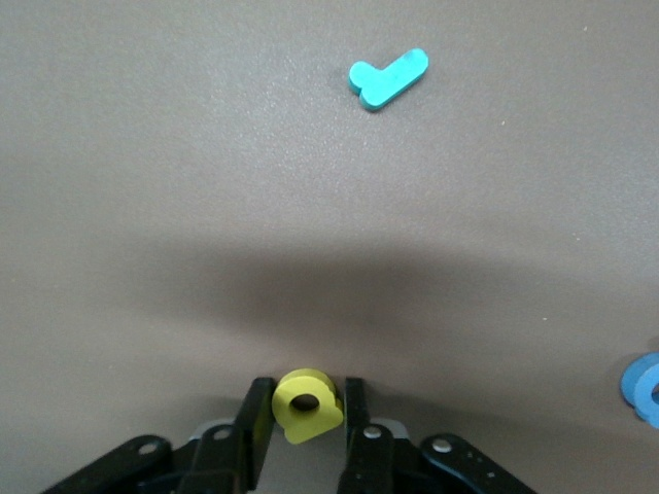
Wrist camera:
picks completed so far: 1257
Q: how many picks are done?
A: 1257 picks
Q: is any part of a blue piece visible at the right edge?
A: yes, partly cut off
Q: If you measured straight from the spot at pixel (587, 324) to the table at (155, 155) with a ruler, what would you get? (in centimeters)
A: 17.5 centimeters.
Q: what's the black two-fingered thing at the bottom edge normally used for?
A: gripping and picking up objects
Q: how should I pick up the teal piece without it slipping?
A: Open the jaws, line them up across its straight stem, and close gently.
